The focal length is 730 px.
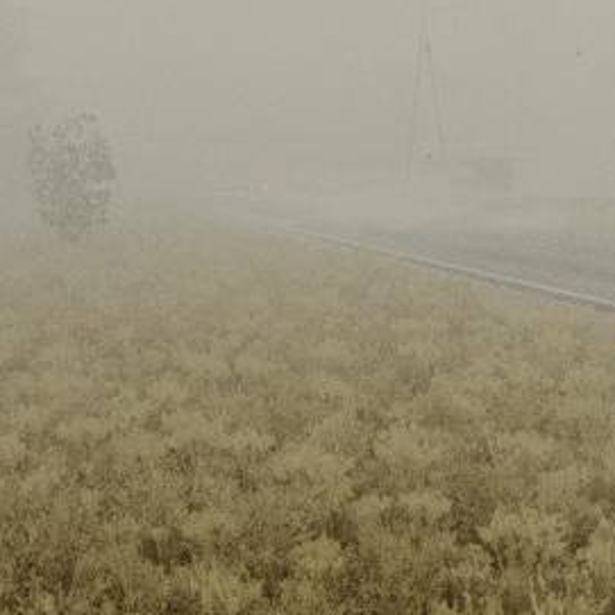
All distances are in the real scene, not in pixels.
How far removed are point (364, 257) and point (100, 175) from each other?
1298 cm

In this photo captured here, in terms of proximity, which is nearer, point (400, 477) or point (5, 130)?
point (400, 477)

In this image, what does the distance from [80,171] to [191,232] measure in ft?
16.1

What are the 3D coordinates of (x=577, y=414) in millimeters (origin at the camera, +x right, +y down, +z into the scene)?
(2783, 1055, 7783)

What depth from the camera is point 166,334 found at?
11994 mm

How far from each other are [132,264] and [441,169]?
29613mm

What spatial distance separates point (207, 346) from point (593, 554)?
7.77 m

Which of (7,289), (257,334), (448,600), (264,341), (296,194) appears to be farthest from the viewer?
(296,194)

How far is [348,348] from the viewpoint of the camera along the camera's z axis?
36.7 ft

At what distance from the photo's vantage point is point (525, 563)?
18.4 feet

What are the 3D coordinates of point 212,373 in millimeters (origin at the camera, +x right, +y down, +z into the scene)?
(-1287, 819, 9755)

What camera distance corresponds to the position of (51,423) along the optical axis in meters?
8.52

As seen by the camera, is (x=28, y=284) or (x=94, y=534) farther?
(x=28, y=284)

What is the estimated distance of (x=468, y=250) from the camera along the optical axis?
67.3 feet

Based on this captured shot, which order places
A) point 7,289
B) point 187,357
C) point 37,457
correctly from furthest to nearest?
point 7,289 → point 187,357 → point 37,457

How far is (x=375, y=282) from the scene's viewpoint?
16486mm

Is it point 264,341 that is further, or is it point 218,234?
point 218,234

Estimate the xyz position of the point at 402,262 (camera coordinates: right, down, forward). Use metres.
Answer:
(2.62, -1.37, 20.33)

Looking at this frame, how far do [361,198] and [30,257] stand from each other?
27.0 metres
